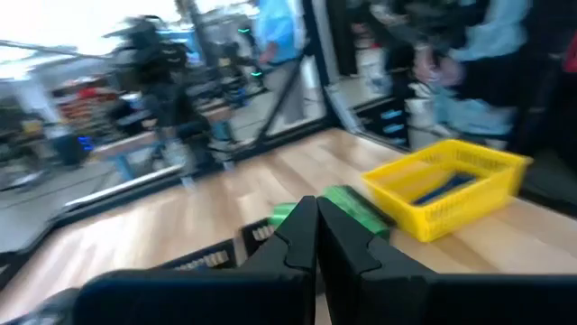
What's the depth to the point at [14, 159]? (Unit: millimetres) 4116
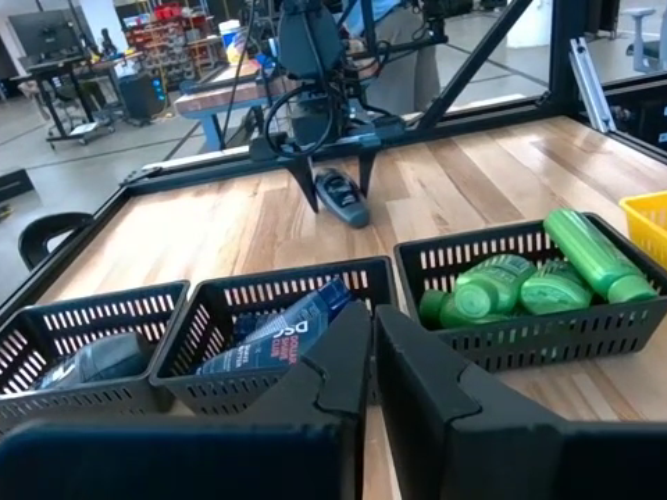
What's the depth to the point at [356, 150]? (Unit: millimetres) 545
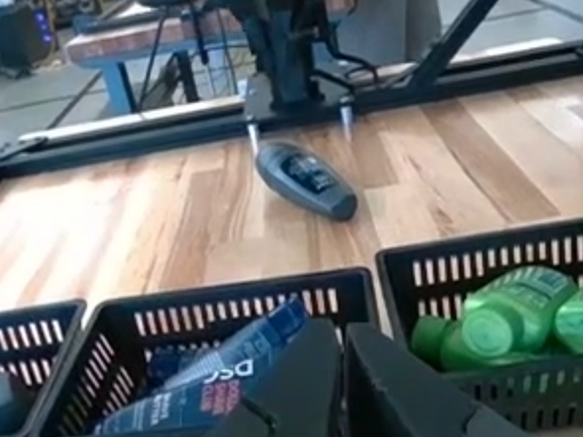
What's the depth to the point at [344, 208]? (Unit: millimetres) 525
